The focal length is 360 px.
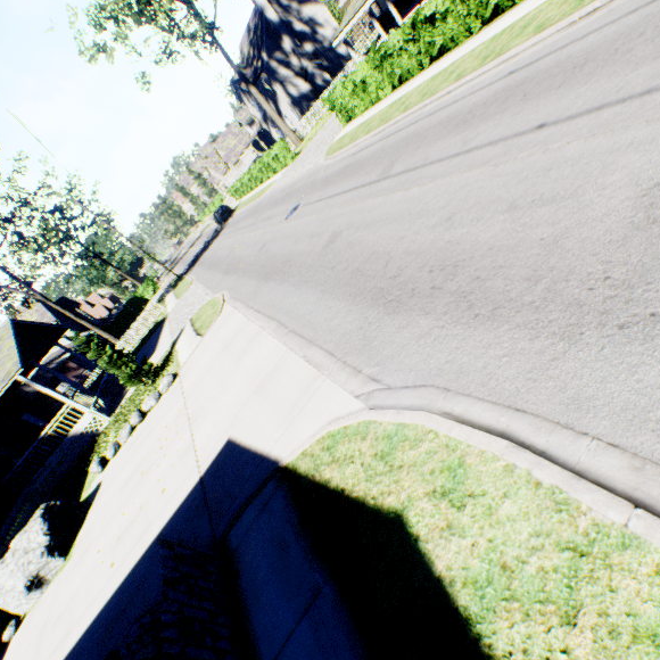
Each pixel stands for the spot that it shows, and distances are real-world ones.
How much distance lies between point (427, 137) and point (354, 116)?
12069 millimetres

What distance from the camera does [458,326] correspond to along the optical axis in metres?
4.69

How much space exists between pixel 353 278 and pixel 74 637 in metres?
9.15

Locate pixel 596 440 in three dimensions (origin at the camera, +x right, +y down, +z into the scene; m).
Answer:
(2.12, 0.88, 2.80)

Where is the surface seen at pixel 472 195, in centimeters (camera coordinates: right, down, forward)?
(253, -237, 646)

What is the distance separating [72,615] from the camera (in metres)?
7.86

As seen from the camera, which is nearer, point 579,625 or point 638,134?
point 579,625

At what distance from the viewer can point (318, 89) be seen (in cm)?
4186

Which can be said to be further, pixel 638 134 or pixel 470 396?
pixel 638 134

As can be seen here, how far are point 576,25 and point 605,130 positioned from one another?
4.80 metres

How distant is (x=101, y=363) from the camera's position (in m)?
15.6

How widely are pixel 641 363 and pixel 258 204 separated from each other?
30.5 m

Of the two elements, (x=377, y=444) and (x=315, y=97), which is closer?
(x=377, y=444)

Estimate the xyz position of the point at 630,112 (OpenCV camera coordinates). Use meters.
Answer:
(4.01, -2.89, 4.84)

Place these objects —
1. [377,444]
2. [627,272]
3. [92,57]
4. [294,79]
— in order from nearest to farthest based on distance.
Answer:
[627,272]
[377,444]
[92,57]
[294,79]

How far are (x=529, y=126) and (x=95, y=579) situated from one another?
12.9 metres

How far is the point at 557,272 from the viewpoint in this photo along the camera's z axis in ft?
13.4

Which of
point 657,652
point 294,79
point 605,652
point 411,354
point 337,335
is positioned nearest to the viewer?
point 657,652

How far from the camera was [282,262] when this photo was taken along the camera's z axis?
1321cm

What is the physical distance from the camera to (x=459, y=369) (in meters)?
4.24

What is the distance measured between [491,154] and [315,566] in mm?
7362

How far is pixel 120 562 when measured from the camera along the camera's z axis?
774 centimetres

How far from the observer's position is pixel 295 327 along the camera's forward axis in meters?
8.64
